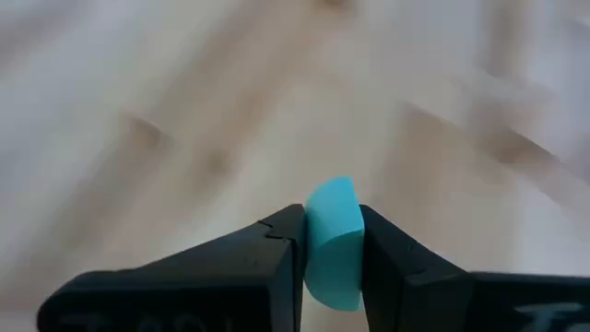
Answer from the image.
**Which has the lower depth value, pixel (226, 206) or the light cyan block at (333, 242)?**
light cyan block at (333, 242)

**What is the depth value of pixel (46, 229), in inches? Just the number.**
7

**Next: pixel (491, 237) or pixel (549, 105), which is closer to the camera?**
pixel (491, 237)

